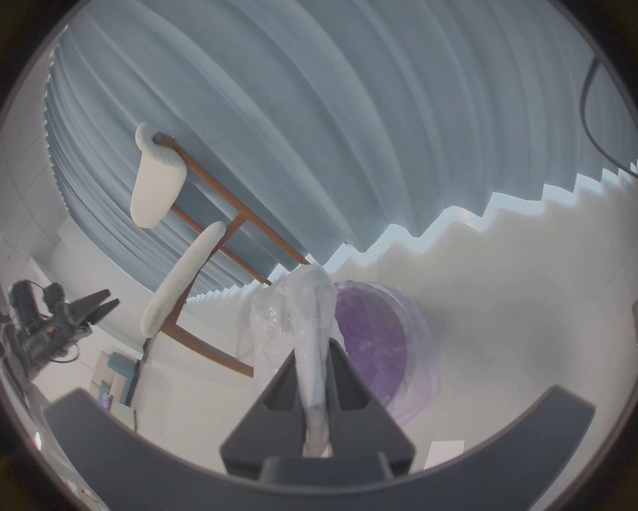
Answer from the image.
### Depth of point (239, 268) from the viewer?
A: 62.6 cm B: 42.8 cm C: 29.3 cm D: 91.5 cm
D: 91.5 cm

### Depth of point (370, 275) from the viewer?
A: 95.3 cm B: 56.7 cm
B: 56.7 cm

### Depth of point (302, 190) from the viewer?
A: 53.8 cm B: 88.2 cm
A: 53.8 cm

### Depth of point (181, 179) from the viewer?
A: 43.3 cm B: 26.8 cm
A: 43.3 cm

### Depth of point (439, 161) from the viewer?
A: 60.1 cm B: 37.1 cm
B: 37.1 cm

### Depth of point (475, 292) from the viewer?
A: 32.6 cm B: 18.3 cm C: 58.0 cm
A: 32.6 cm

### 70 cm: is point (448, 152) farther than that from the camera?
A: No B: Yes
A: No

### Straight-line distance, point (439, 161) to point (302, 190)?
A: 65.2 cm B: 41.9 cm
B: 41.9 cm

